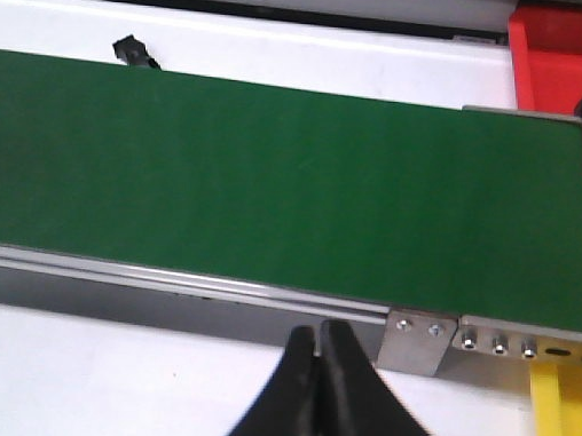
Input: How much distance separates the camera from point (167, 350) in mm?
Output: 334
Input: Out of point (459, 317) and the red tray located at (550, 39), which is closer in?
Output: point (459, 317)
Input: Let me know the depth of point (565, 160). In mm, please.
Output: 328
